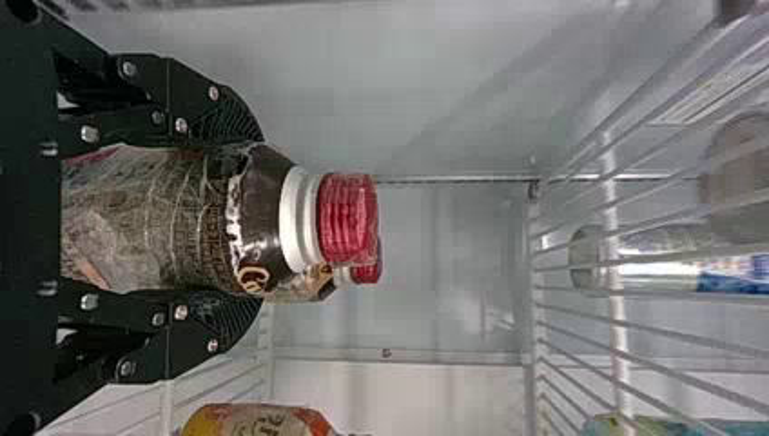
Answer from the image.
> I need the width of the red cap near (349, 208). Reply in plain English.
I'd put it at 2.0 cm.
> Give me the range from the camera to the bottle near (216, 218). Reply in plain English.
Depth: 12.8 cm.
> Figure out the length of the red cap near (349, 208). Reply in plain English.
Around 3.1 cm, longest side.
